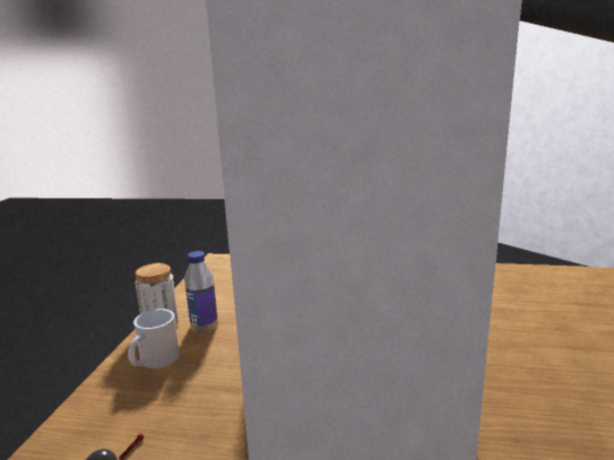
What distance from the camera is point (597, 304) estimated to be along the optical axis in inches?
36.62

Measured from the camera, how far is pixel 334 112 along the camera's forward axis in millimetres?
274

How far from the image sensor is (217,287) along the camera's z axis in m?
1.05

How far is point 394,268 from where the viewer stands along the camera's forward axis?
0.31 m

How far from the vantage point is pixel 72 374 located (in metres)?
2.22

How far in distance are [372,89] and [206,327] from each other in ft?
2.28

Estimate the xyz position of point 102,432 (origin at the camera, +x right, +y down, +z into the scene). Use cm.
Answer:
(-28.4, 28.1, 63.3)

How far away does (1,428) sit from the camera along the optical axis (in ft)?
6.17

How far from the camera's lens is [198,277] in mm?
839

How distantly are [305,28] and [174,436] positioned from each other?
22.30 inches

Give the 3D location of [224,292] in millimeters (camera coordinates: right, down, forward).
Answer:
(-186, 140, 1032)

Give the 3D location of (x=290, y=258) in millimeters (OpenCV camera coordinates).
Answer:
(-11, 18, 300)

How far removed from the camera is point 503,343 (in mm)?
813

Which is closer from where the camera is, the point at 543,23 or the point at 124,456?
the point at 543,23

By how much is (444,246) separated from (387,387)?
0.374 ft

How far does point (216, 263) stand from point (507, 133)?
3.203ft

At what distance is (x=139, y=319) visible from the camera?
2.574 feet

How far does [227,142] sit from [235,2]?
76 millimetres

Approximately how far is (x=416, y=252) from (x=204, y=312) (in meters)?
0.62
